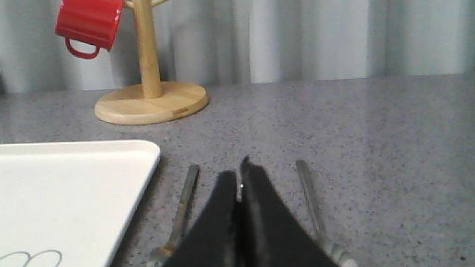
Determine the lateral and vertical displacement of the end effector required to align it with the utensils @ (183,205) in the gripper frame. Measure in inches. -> left by 1.8 in and down by 5.8 in
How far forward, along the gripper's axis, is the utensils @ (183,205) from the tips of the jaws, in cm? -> 20.2 cm
